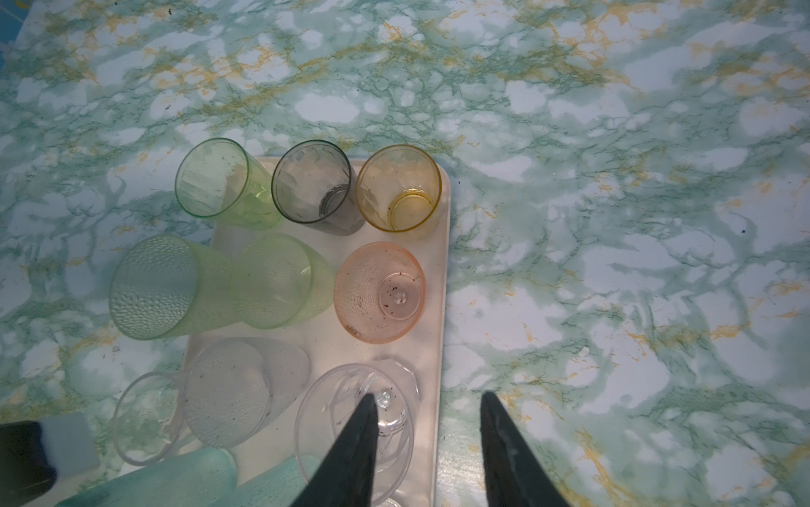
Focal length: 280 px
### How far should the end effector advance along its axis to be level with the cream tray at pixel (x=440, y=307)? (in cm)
16.8 centimeters

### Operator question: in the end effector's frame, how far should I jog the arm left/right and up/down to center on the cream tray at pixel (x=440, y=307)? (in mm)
16 millimeters to the right and 94 millimeters down

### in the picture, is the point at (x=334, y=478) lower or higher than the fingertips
lower

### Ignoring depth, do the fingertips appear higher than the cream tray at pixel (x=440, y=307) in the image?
no

